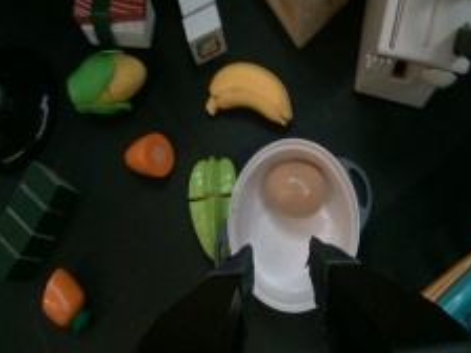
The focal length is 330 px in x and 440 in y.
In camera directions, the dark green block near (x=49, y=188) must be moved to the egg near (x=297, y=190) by 25 cm right, 0 cm down and 2 cm back.
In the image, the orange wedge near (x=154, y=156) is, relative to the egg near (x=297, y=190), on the left.
